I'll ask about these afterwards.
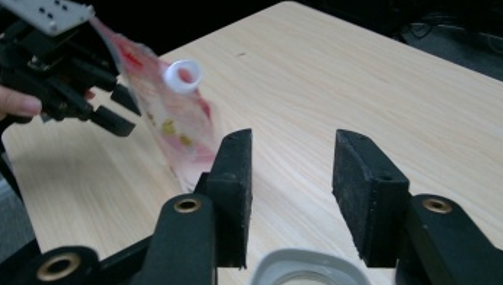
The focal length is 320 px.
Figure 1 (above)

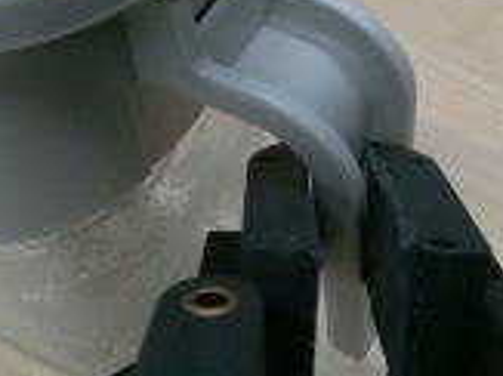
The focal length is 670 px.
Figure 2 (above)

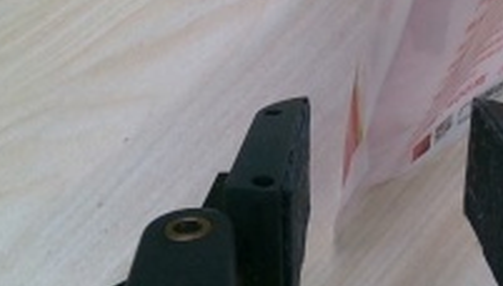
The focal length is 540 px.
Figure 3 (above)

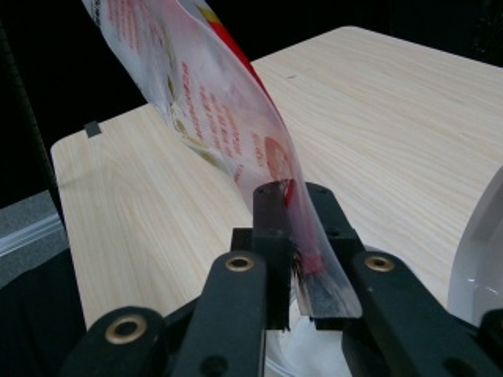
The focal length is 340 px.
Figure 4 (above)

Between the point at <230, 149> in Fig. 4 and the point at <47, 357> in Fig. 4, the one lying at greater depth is the point at <47, 357> in Fig. 4.
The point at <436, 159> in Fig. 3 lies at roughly 17 cm from the camera.
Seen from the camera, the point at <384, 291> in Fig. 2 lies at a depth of 9 cm.
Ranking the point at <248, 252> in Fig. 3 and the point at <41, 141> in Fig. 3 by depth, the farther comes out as the point at <41, 141> in Fig. 3.
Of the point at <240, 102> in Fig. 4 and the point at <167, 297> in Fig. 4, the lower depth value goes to the point at <240, 102> in Fig. 4.
